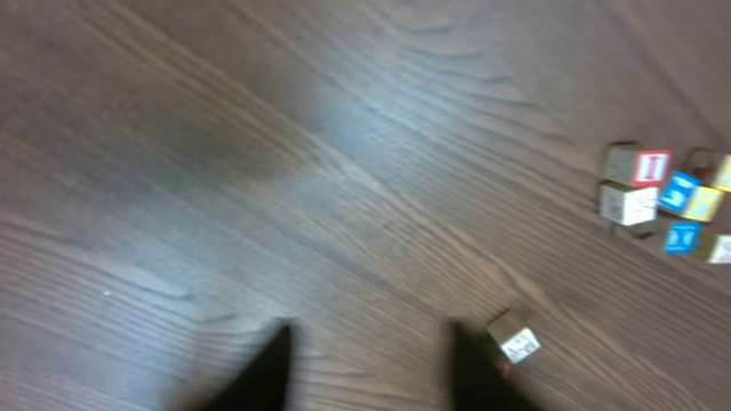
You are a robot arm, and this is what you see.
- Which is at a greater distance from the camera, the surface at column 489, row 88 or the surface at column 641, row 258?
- Measured from the camera, the farther of the surface at column 489, row 88 and the surface at column 641, row 258 is the surface at column 641, row 258.
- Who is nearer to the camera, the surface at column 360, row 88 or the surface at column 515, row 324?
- Looking at the surface at column 360, row 88 and the surface at column 515, row 324, the camera sits closer to the surface at column 360, row 88.
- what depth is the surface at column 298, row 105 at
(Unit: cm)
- The depth at the surface at column 298, row 105 is 26.7 cm.
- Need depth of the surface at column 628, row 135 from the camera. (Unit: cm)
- Measured from the camera, the surface at column 628, row 135 is 32.5 cm away.
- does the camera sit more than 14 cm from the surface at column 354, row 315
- yes
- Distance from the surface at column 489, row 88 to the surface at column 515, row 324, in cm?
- distance from the surface at column 515, row 324 to the surface at column 489, row 88 is roughly 21.4 cm
